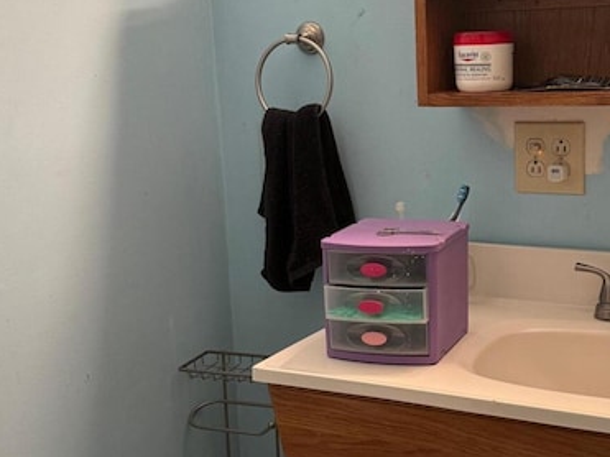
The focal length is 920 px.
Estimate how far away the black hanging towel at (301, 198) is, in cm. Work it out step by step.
Endpoints: (297, 108), (308, 291)
Real size ≈ 35.9 cm
Size in pixels = √((308 - 297)² + (291 - 108)²) = 183 px
Distance = focal length × real size / size in pixels = 920 × 35.9 / 183 = 180.5 cm
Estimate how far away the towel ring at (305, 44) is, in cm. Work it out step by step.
Endpoints: (320, 26), (320, 106)
Real size ≈ 15.9 cm
Size in pixels = 106 - 26 = 80 px
Distance = focal length × real size / size in pixels = 920 × 15.9 / 80 = 182.8 cm
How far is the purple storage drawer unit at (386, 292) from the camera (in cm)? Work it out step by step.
Endpoints: (322, 292), (469, 292)
Real size ≈ 22.8 cm
Size in pixels = 469 - 322 = 147 px
Distance = focal length × real size / size in pixels = 920 × 22.8 / 147 = 142.7 cm
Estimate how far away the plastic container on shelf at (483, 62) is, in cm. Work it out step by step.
Endpoints: (483, 31), (483, 93)
Real size ≈ 10.5 cm
Size in pixels = 93 - 31 = 62 px
Distance = focal length × real size / size in pixels = 920 × 10.5 / 62 = 155.8 cm
